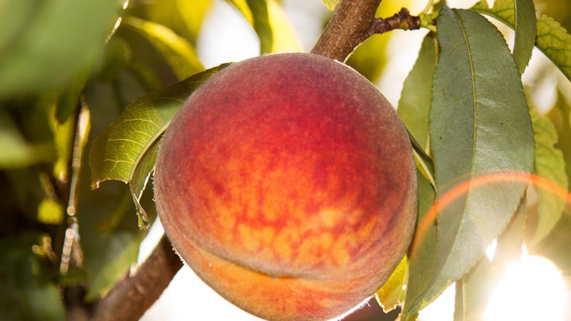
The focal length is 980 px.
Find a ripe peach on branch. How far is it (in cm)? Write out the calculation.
Pixel: (288, 188)
Edges: (233, 65), (345, 314)
Size in pixels = √((345 − 233)² + (314 − 65)²) = 273 px
True size ≈ 7.4 cm
Distance = focal length × true size / size in pixels = 980 × 7.4 / 273 = 26.6 cm
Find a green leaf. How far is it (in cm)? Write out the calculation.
Pixel: (474, 144)
Edges: (464, 275), (480, 15)
Size in pixels = √((480 − 464)² + (275 − 15)²) = 260 px
True size ≈ 7.0 cm
Distance = focal length × true size / size in pixels = 980 × 7.0 / 260 = 26.4 cm
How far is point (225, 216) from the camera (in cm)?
26.2
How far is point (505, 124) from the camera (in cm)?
26.6
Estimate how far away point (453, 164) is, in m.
0.260
